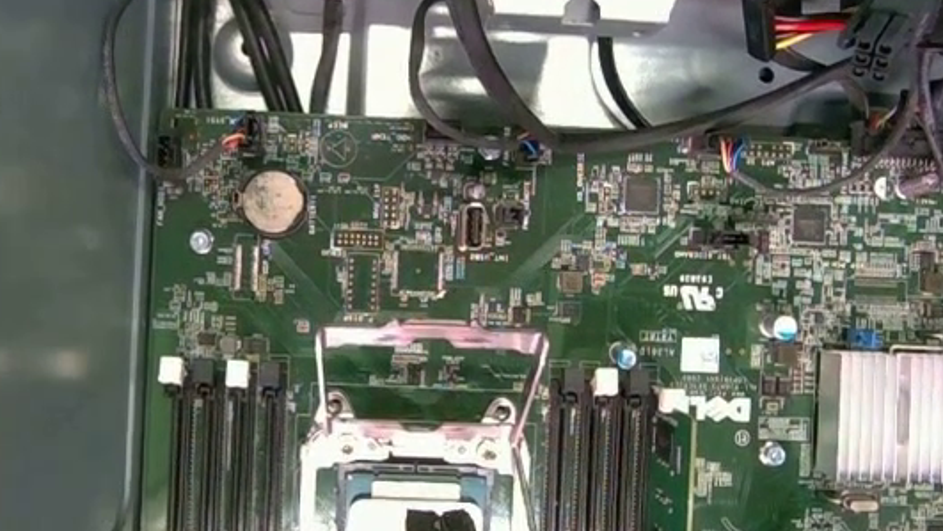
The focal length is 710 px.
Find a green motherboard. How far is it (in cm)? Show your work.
Pixel: (602, 325)
Edges: (159, 378), (846, 386)
Apparent span = sqrt((846 - 159)**2 + (386 - 378)**2) = 687 px
Actual span ~ 21.9 cm
Distance from the camera = focal length * actual span / apparent span = 710 * 21.9 / 687 = 22.6 cm
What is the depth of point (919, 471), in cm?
22.6
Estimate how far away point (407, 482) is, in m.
0.228
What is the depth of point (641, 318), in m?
0.236
